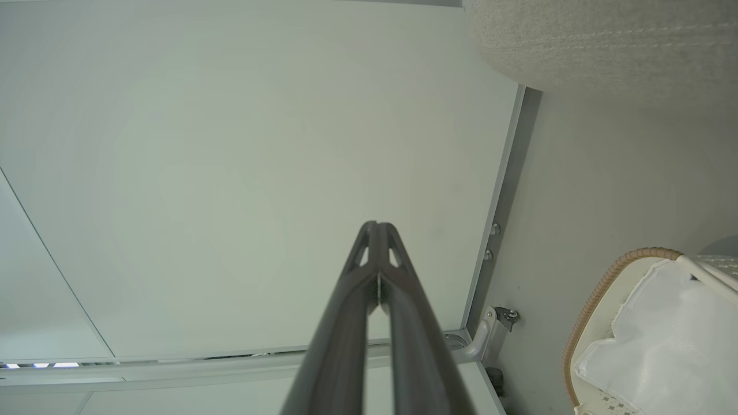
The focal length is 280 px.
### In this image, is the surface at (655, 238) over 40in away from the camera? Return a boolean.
False

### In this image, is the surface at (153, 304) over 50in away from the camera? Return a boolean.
False

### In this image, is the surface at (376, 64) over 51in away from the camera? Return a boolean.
False

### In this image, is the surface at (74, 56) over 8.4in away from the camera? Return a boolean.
True

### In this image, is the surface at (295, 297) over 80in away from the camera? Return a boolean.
False

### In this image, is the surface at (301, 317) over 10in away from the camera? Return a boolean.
True

